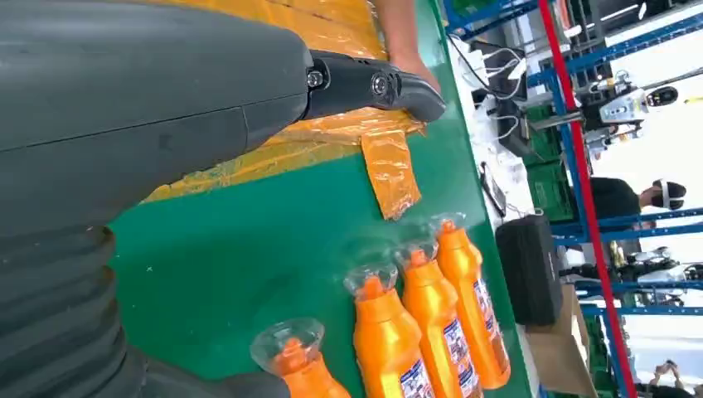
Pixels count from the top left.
**closest to cam between point column 396, row 259 and the bottle caps at column 365, row 278?**
The bottle caps at column 365, row 278.

**Relative to the camera, is point column 380, row 297 farther off than point column 385, row 29?**
No.

**Tell me the distance between the camera and point column 377, row 284.**
0.436m.

**What's the spatial distance between point column 377, row 284 and the bottle caps at column 365, row 278?**
0.022m.

**camera to point column 258, row 16 longer than camera to point column 393, row 118?**
No.

**Estimate how far point column 385, row 29 lies from point column 396, row 259 in the physical scene.**
0.408m.

